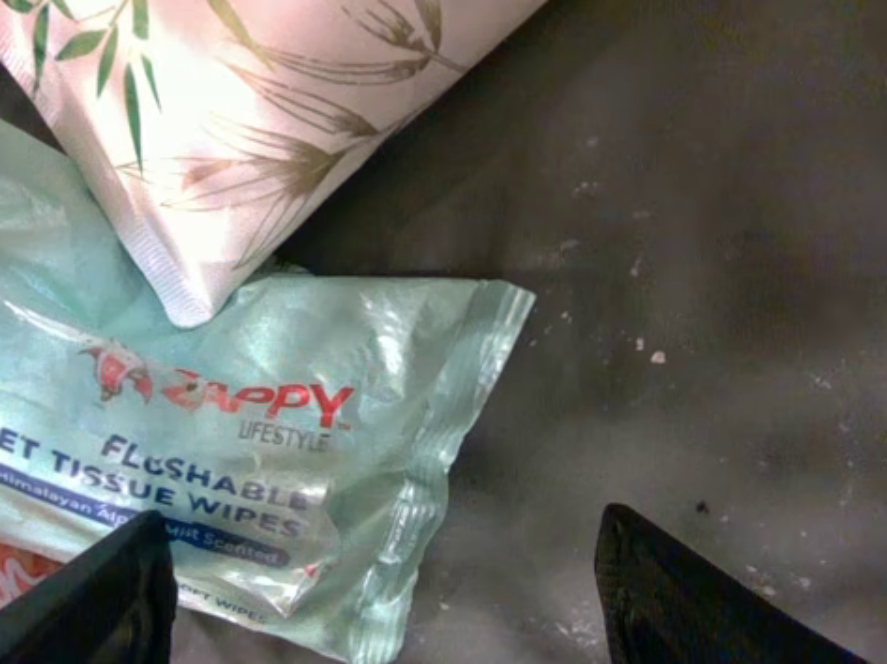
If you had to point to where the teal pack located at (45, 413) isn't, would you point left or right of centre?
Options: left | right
right

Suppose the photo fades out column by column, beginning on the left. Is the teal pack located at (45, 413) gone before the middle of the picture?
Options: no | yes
yes

